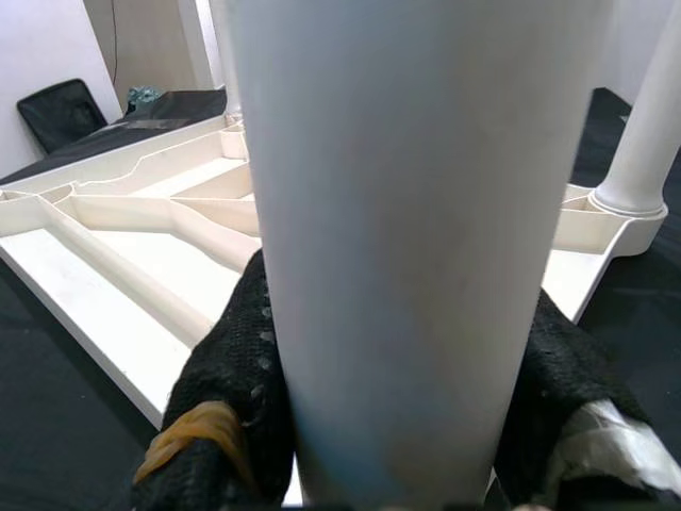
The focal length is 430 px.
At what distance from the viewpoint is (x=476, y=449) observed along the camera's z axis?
5.9cm

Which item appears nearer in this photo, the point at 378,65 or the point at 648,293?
the point at 378,65

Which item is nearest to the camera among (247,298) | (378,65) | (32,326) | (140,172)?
(378,65)

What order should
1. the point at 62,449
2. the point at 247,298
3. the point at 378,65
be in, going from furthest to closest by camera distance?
the point at 62,449
the point at 247,298
the point at 378,65

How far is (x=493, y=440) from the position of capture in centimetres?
6.1

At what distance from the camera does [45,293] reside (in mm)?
296

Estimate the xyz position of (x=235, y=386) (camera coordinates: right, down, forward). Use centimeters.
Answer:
(-1.3, 1.7, 5.4)

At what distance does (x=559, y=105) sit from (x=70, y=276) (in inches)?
13.58

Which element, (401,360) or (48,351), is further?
(48,351)

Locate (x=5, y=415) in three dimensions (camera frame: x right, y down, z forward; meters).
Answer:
(-0.175, 0.085, 0.225)

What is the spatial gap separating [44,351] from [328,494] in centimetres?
26.7

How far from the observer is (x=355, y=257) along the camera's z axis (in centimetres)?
5.1

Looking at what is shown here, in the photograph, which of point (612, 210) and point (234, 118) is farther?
point (234, 118)

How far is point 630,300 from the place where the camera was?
0.913 ft

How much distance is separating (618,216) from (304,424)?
324mm

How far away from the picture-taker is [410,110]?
0.048 m

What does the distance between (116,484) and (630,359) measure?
27.3 cm

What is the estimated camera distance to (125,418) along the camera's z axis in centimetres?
22.2

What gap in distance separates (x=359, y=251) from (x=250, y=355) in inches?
0.82

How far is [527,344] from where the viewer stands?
6.0cm

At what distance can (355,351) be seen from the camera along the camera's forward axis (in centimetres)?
5.1

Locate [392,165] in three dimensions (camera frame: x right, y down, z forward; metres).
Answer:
(0.006, -0.010, 0.051)
